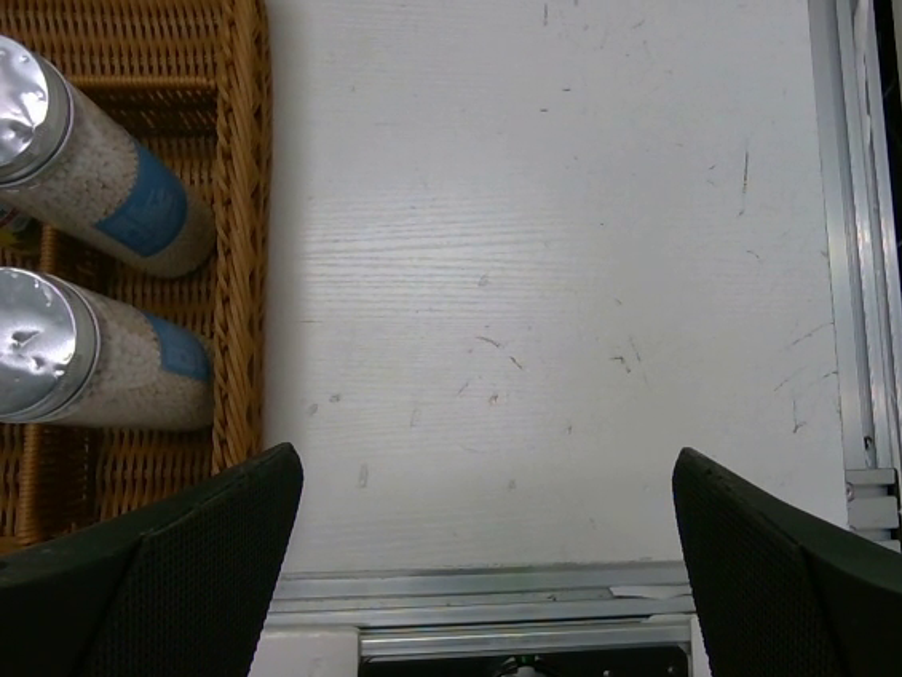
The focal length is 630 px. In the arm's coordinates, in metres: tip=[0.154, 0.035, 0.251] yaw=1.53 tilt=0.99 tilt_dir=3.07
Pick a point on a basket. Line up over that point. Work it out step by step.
Basket: pixel (61, 478)
Spot straight below the gripper: (481, 460)
Offset right in the image: about -0.231 m
Offset up in the image: about -0.013 m
Image right, in the arm's axes = (cos(yaw), sin(yaw)) = (cos(1.53), sin(1.53)) = (0.041, 0.999)
Image up, in the arm's axes = (-sin(yaw), cos(yaw)) = (-0.999, 0.041)
Move = offset right * image right + offset up * image up = -0.231 * (0.041, 0.999) + (-0.013) * (-0.999, 0.041) = (0.004, -0.231) m
New position = tip + move = (0.154, 0.035) + (0.004, -0.231) = (0.158, -0.196) m
Length of the move = sqrt(0.004^2 + (-0.231)^2) = 0.231 m
Lined up already (within 0.02 m)? 0.231 >= 0.02, so no
